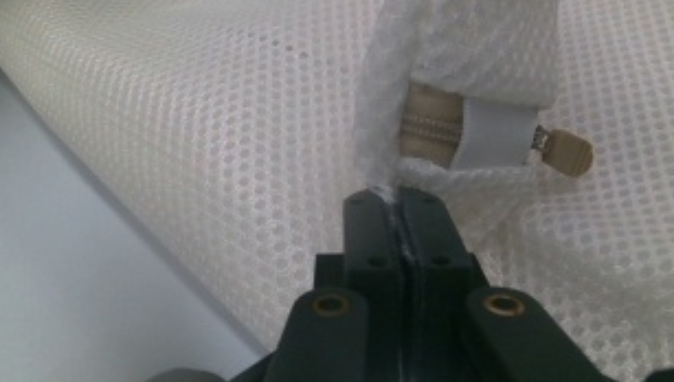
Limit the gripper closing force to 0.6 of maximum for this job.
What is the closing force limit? 0.6 of maximum
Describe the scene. A dark gripper with two closed jaws reaches toward a white mesh fabric item. Near the jaw tips is a beige zipper with a metal pull tab, partly covered by a mesh flap. A plain pale surface shows at the lower left.
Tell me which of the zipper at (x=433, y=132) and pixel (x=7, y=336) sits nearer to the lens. The zipper at (x=433, y=132)
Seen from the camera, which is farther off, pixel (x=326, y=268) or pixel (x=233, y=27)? Pixel (x=233, y=27)
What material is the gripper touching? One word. Fabric
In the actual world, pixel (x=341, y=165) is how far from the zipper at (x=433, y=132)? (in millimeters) Roughly 35mm
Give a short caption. Gripper at a white mesh fabric item
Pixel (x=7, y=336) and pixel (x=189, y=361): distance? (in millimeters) Roughly 66mm
